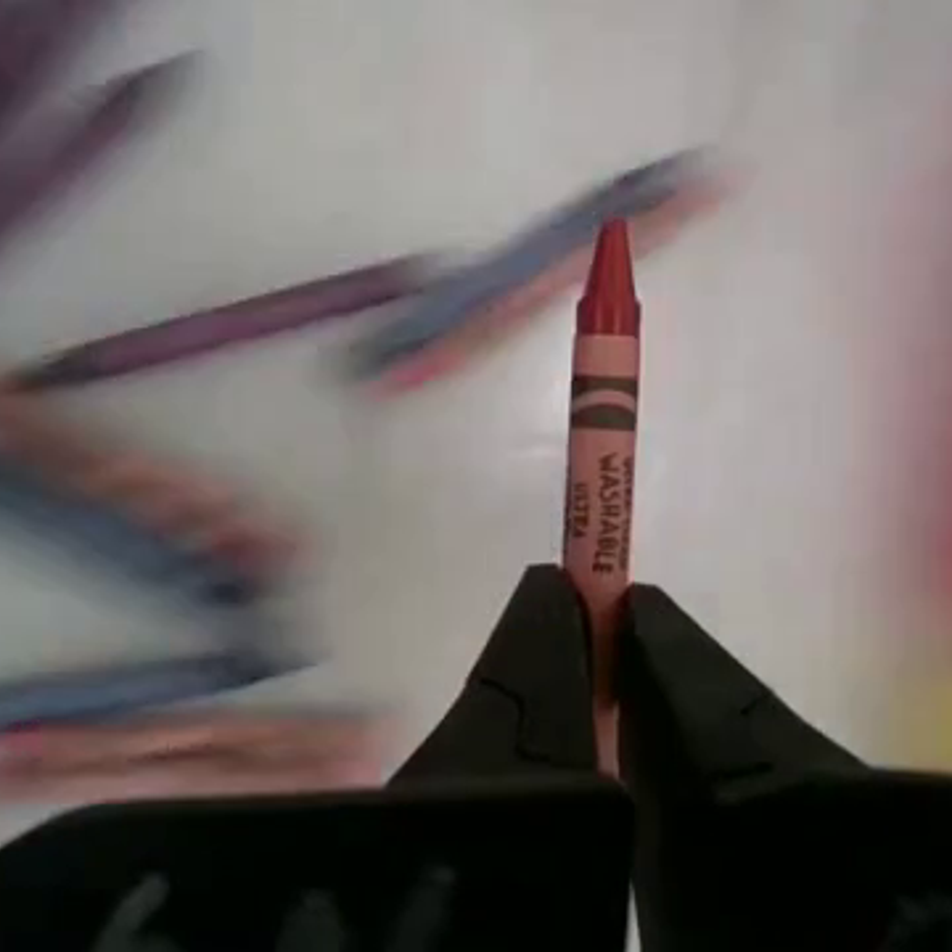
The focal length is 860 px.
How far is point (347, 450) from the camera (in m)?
0.192
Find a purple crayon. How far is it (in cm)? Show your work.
Location: (339, 294)
Opposite edges: (18, 383), (431, 270)
Apparent size = sqrt((431 - 18)^2 + (383 - 270)^2) = 428 px
Real size ≈ 9.0 cm
Distance = focal length * real size / apparent size = 860 * 9.0 / 428 = 18.1 cm
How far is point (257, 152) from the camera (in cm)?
18.3
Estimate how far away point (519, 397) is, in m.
0.198
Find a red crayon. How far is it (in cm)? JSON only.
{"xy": [604, 347], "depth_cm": 10.1}
